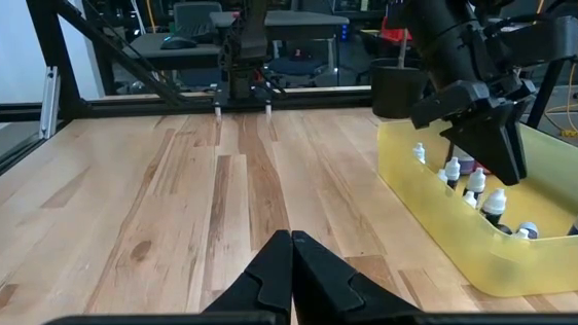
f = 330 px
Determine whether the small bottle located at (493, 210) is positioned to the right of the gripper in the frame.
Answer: yep
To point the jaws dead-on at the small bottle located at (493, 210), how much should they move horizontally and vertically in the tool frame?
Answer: 22.3 centimetres right; 8.3 centimetres down
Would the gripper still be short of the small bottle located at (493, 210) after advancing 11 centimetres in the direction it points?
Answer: yep
